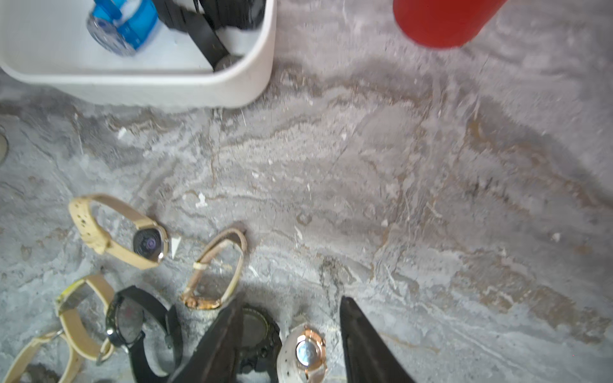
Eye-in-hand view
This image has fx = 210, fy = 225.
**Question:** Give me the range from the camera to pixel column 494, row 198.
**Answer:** I'd say 194 millimetres.

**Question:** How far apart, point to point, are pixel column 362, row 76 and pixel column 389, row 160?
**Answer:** Somewhere around 86 millimetres.

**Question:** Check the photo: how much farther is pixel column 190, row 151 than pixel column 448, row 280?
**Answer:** 41 millimetres.

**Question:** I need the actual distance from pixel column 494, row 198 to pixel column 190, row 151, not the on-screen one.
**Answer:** Somewhere around 299 millimetres.

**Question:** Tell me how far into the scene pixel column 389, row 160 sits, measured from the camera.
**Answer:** 208 millimetres or so.

